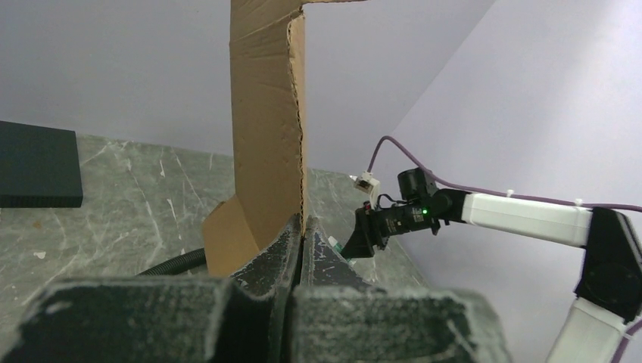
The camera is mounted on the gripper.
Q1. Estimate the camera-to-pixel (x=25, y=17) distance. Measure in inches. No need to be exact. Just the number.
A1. 18

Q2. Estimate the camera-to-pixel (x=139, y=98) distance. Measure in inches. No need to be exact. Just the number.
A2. 24

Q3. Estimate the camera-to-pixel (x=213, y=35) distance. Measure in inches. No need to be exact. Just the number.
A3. 23

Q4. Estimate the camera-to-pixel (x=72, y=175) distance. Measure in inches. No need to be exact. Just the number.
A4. 19

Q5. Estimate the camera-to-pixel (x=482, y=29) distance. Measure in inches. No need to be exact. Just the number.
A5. 34

